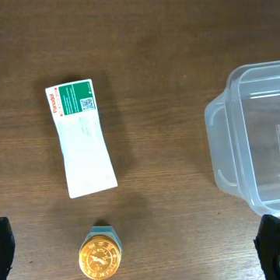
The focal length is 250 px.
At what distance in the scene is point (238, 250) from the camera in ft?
0.988

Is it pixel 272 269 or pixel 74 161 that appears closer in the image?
pixel 272 269

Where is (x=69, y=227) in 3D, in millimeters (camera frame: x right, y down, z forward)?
(-79, 99, 284)

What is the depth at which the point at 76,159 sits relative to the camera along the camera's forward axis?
0.259m

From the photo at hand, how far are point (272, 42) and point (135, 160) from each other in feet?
0.797

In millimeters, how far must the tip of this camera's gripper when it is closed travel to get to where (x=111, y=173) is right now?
170

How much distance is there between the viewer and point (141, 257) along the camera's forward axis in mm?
289

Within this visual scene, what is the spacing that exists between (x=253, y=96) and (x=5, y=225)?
0.315 meters

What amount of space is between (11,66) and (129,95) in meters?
0.145

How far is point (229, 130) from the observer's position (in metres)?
0.226

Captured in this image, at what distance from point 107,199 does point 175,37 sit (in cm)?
21.9

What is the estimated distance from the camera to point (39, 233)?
0.280 metres

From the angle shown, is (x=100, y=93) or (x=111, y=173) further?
(x=100, y=93)

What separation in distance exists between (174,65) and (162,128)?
8.1 cm

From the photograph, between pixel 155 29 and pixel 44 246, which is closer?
pixel 44 246

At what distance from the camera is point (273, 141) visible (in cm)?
31.9

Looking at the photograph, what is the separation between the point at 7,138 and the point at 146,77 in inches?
7.05

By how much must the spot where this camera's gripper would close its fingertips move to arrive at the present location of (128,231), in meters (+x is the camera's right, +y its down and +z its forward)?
(-0.012, 0.071, 0.195)

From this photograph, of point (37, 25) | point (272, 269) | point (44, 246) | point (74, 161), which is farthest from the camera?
point (37, 25)

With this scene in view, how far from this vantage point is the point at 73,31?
31.0cm

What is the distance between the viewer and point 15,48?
11.83 inches

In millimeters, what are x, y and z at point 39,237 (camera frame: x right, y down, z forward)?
(-112, 109, 279)

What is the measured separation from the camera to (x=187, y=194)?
302 mm

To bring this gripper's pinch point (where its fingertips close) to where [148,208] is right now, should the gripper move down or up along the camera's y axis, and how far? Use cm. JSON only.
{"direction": "down", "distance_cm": 4.6}

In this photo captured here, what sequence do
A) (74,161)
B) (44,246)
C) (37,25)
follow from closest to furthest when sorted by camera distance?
(74,161) < (44,246) < (37,25)

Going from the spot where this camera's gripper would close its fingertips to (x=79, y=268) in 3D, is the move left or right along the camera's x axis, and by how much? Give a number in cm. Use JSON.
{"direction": "left", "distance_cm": 6.7}

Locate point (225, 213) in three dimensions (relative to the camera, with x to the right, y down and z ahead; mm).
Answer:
(103, 89, 304)
